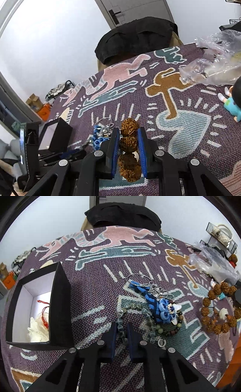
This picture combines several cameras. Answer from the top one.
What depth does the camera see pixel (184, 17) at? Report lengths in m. 0.959 meters.
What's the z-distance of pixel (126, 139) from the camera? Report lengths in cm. 11.6 centimeters.
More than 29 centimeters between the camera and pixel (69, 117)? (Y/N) Y.
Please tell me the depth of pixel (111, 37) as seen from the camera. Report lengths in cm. 63.0 centimeters.
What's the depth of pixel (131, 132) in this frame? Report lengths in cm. 12.3 centimeters.
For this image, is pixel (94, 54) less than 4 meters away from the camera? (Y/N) Y.
